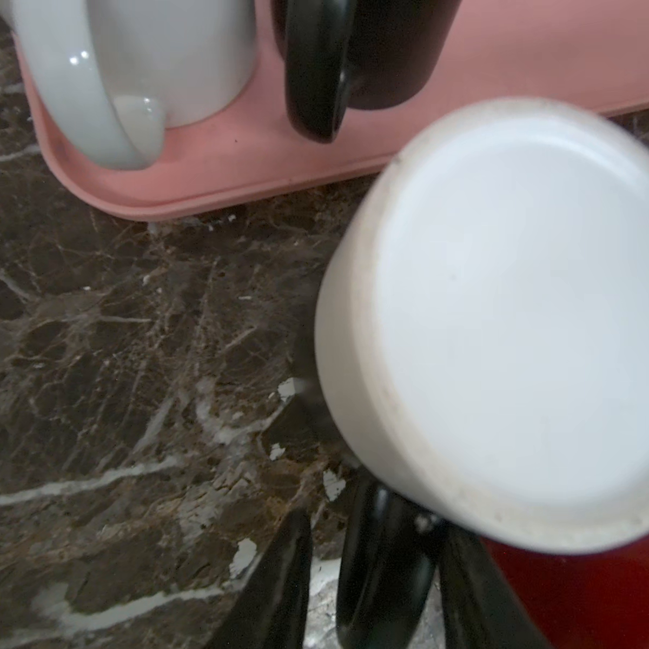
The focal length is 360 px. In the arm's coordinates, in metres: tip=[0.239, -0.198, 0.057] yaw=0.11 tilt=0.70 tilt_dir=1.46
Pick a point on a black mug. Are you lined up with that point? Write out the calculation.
Black mug: pixel (325, 30)
Spot straight below the gripper: (367, 530)
Gap right in the picture ≈ -0.016 m
Gap up in the picture ≈ 0.119 m
Picture right, in the arm's axes = (cos(yaw), sin(yaw)) = (cos(0.11), sin(0.11)) = (0.994, 0.110)
Picture up, in the arm's axes = (-sin(yaw), cos(yaw)) = (-0.110, 0.994)
Move = gap right × picture right + gap up × picture up = -0.016 × (0.994, 0.110) + 0.119 × (-0.110, 0.994) = (-0.029, 0.117) m
Target = tip + move = (0.239, -0.198) + (-0.029, 0.117) = (0.210, -0.081) m
Length of the move = √((-0.029)² + 0.117²) = 0.121 m
Lined up (within 0.02 m)? 0.121 ≥ 0.02, so no
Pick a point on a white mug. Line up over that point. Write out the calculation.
White mug: pixel (527, 334)
Spot straight below the gripper: (367, 530)
Gap right in the picture ≈ 0.017 m
Gap up in the picture ≈ 0.040 m
Picture right, in the arm's axes = (cos(yaw), sin(yaw)) = (cos(0.11), sin(0.11)) = (0.994, 0.110)
Picture up, in the arm's axes = (-sin(yaw), cos(yaw)) = (-0.110, 0.994)
Move = gap right × picture right + gap up × picture up = 0.017 × (0.994, 0.110) + 0.040 × (-0.110, 0.994) = (0.012, 0.042) m
Target = tip + move = (0.239, -0.198) + (0.012, 0.042) = (0.251, -0.156) m
Length of the move = √(0.012² + 0.042²) = 0.044 m
Lined up to begin with (within 0.02 m)? 0.044 ≥ 0.02, so no
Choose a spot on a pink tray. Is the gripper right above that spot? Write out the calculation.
Pink tray: pixel (617, 57)
Spot straight below the gripper: (367, 530)
Gap right in the picture ≈ 0.150 m
Gap up in the picture ≈ 0.210 m
Picture right, in the arm's axes = (cos(yaw), sin(yaw)) = (cos(0.11), sin(0.11)) = (0.994, 0.110)
Picture up, in the arm's axes = (-sin(yaw), cos(yaw)) = (-0.110, 0.994)
Move = gap right × picture right + gap up × picture up = 0.150 × (0.994, 0.110) + 0.210 × (-0.110, 0.994) = (0.126, 0.225) m
Target = tip + move = (0.239, -0.198) + (0.126, 0.225) = (0.365, 0.027) m
Length of the move = √(0.126² + 0.225²) = 0.258 m
Lined up (within 0.02 m)? 0.258 ≥ 0.02, so no
